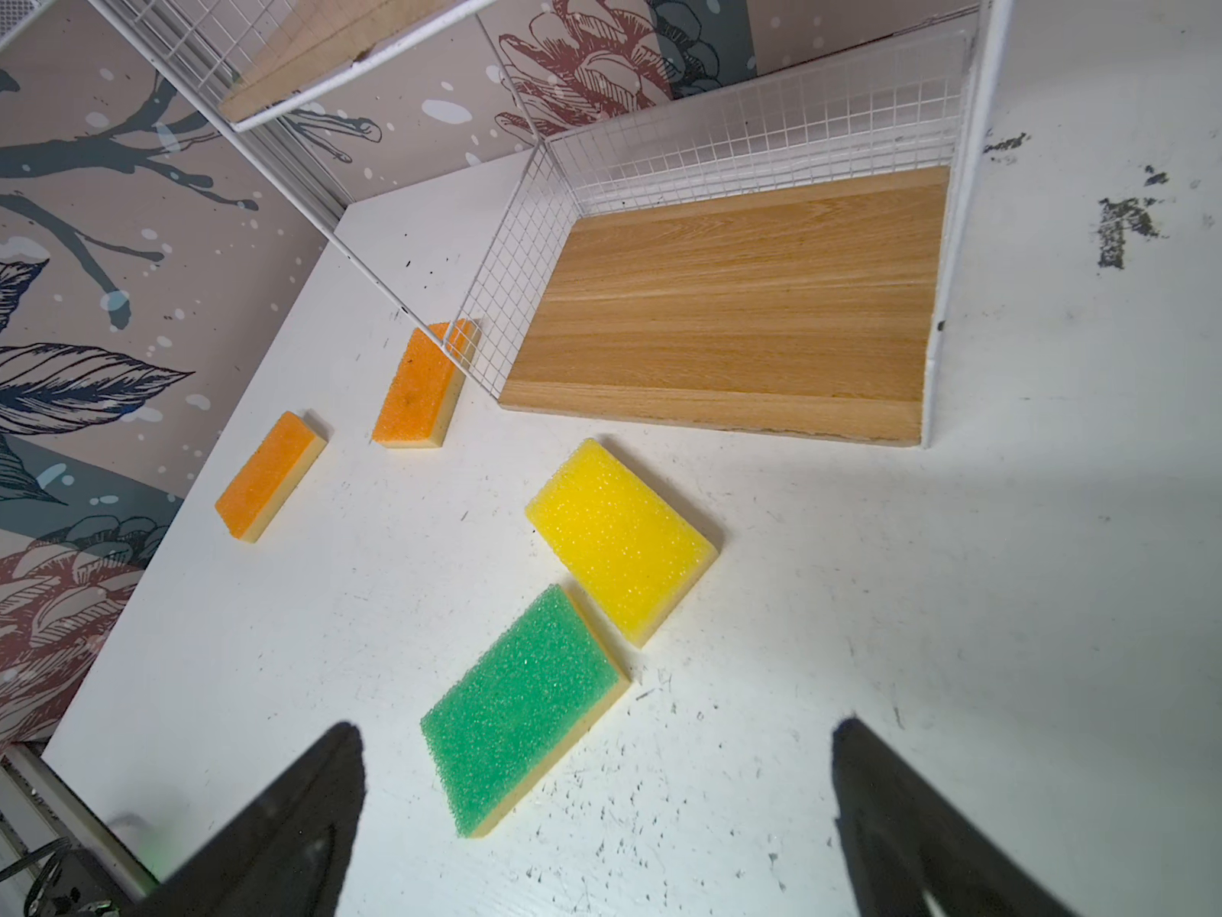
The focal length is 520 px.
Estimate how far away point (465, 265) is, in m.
0.55
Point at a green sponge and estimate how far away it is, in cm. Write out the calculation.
Location: (545, 682)
Endpoints: (443, 786), (592, 633)
Apparent size = √((592 - 443)² + (786 - 633)²) = 214 px
Physical size ≈ 11.6 cm
Distance = focal length × physical size / apparent size = 520 × 11.6 / 214 = 28.2 cm
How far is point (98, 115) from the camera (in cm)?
58.1
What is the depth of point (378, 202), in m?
0.73
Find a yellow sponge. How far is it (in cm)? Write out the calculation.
Location: (636, 555)
Endpoints: (578, 581), (656, 494)
Apparent size = √((656 - 578)² + (581 - 494)²) = 117 px
Physical size ≈ 6.7 cm
Distance = focal length × physical size / apparent size = 520 × 6.7 / 117 = 29.8 cm
